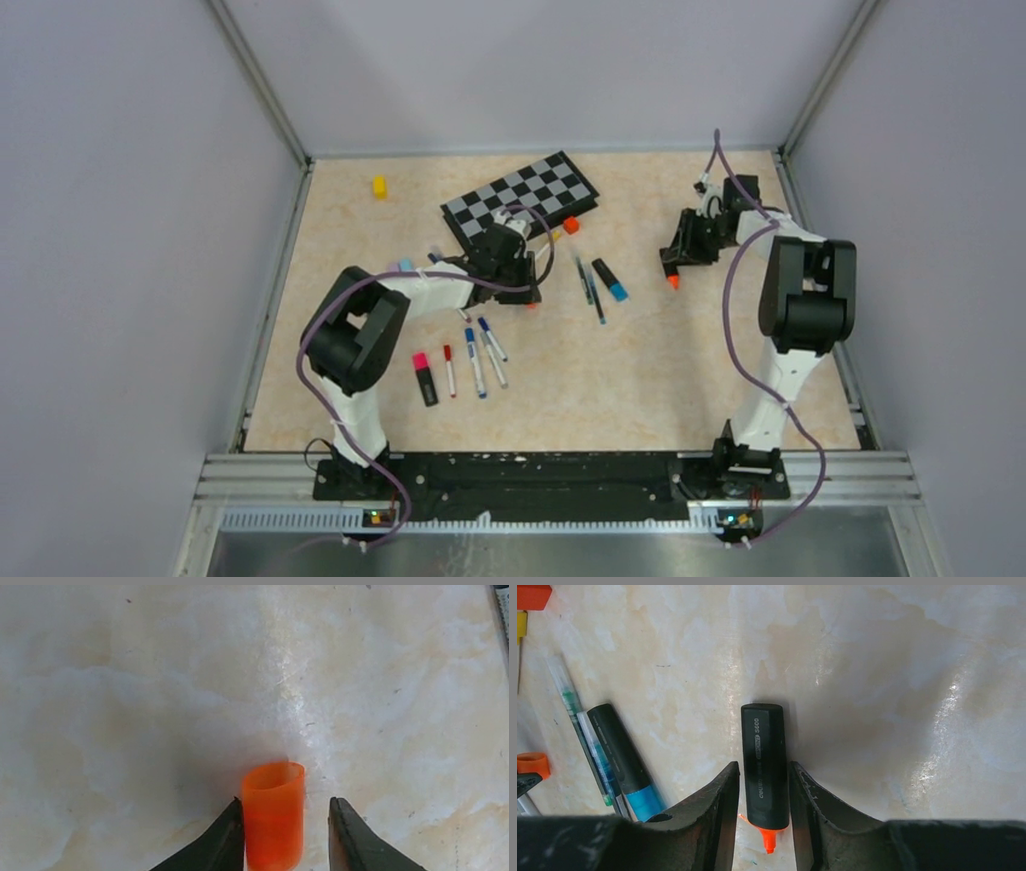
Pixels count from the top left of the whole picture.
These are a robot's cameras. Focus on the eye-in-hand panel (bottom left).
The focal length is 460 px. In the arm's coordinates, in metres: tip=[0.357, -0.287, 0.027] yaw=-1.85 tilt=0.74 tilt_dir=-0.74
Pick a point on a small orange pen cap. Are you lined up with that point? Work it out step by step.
Small orange pen cap: pixel (274, 833)
Where the gripper would land if lowered straight down: (289, 809)
Gap right in the picture ≈ -0.010 m
Gap up in the picture ≈ -0.003 m
Picture right, in the arm's axes = (cos(yaw), sin(yaw)) = (cos(-1.85), sin(-1.85)) = (-0.276, -0.961)
Picture up, in the arm's axes = (-sin(yaw), cos(yaw)) = (0.961, -0.276)
Move = gap right · picture right + gap up · picture up = -0.010 · (-0.276, -0.961) + (-0.003) · (0.961, -0.276) = (0.000, 0.010) m
New position = tip + move = (0.357, -0.287) + (0.000, 0.010) = (0.357, -0.277) m
Length of the move = √(0.000² + 0.010²) = 0.010 m
Lined up (within 0.02 m)? 0.010 < 0.02, so yes
